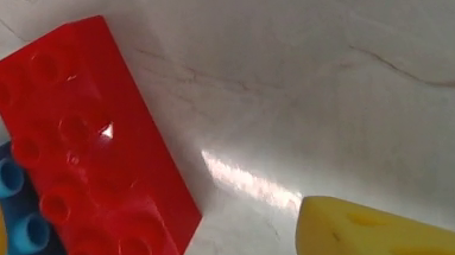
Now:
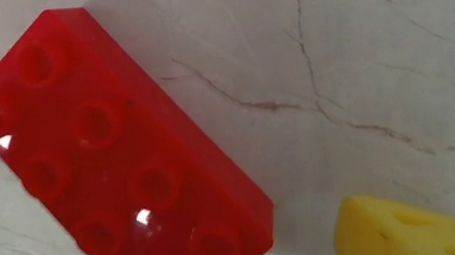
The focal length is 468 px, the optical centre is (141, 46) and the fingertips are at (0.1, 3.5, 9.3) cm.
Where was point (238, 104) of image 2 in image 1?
[425, 85]
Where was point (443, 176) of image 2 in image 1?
out of view
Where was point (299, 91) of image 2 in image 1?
out of view
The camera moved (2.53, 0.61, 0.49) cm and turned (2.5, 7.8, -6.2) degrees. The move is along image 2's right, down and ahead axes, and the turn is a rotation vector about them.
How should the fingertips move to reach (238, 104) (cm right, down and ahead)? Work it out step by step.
In image 1: (425, 85)
Lens distortion: small
Corrected for the turn = (425, 85) rotated by (-2.5, -7.8, 6.2) degrees = (339, 128)
Shift in x = 339 - 238 = 101 px
Pixels from centre = 339 - 141 = 198 px
Depth = (focal length * move right - pixels from centre * move ahead) / shift = (468 * 2.53 - 198 * 0.49) / 101 = (1184.04 - 97.02) / 101 = 1087.02 / 101 = 10.8 cm
Right of the camera = (x - centre x) * depth / focal length = (238 - 141) * 10.8 / 468 = 2.2 cm
Down from the camera = (y - centre y) * depth / focal length = (104 - 46) * 10.8 / 468 = 1.3 cm
Offset = (right, down, depth) - fingertips = (2.2, 1.3, 10.8) - (0.1, 3.5, 9.3) = (2.1, -2.2, 1.5) cm
Between the fingers? no
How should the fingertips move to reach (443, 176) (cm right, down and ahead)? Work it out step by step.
In image 1: out of view, so can't triangulate
Depth by eye: about 9.5 cm
Right of the camera = (x - centre x) * depth / focal length = (443 - 141) * 9.5 / 468 = 6.1 cm
Down from the camera = (y - centre y) * depth / focal length = (176 - 46) * 9.5 / 468 = 2.6 cm
Offset = (right, down, depth) - fingertips = (6.1, 2.6, 9.5) - (0.1, 3.5, 9.3) = (6.0, -0.9, 0.2) cm
Between the fingers? no
